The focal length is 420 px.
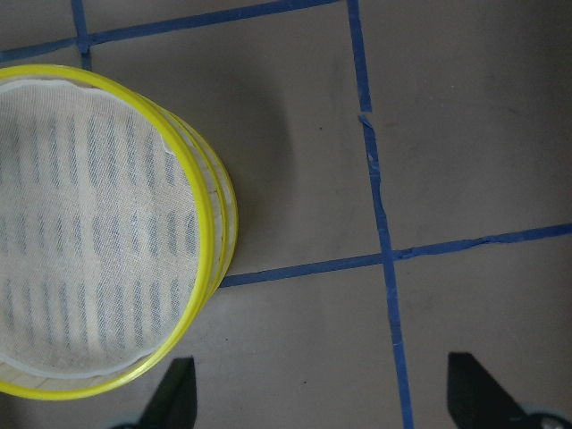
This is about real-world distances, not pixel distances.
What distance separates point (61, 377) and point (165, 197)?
0.489ft

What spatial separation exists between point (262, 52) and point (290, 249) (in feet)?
0.589

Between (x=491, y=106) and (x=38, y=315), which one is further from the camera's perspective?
(x=491, y=106)

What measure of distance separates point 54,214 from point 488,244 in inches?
14.36

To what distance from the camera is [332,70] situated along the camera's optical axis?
369 millimetres

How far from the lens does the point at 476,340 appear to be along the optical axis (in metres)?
0.393

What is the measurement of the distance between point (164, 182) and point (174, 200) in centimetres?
1.4

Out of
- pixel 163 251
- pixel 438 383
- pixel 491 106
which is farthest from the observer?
pixel 438 383

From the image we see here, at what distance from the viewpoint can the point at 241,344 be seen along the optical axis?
398mm

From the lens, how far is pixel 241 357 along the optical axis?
400mm

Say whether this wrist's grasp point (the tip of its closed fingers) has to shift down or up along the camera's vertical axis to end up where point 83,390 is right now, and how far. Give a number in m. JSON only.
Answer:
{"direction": "down", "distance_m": 0.060}

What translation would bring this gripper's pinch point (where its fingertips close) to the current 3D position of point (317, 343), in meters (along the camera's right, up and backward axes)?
(0.017, -0.065, -0.236)

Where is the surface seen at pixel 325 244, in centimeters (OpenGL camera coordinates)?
(3.5, -2.8, -38.6)

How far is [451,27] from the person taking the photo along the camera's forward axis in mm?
363

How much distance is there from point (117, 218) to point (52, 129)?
76mm

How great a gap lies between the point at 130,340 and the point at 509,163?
352 millimetres

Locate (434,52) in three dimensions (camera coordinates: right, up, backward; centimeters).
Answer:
(12.9, 14.3, -36.6)

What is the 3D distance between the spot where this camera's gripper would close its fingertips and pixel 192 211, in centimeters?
16.9

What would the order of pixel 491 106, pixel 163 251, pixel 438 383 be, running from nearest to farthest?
pixel 163 251
pixel 491 106
pixel 438 383

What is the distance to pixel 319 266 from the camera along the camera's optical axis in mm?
388

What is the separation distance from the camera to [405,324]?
15.45 inches

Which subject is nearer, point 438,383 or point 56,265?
point 56,265

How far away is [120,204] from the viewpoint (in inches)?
11.77

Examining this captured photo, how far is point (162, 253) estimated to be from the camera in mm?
302

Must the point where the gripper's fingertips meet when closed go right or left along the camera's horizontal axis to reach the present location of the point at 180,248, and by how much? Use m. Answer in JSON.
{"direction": "left", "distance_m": 0.090}

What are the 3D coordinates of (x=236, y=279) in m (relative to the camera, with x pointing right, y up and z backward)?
(-0.048, -0.061, -0.391)
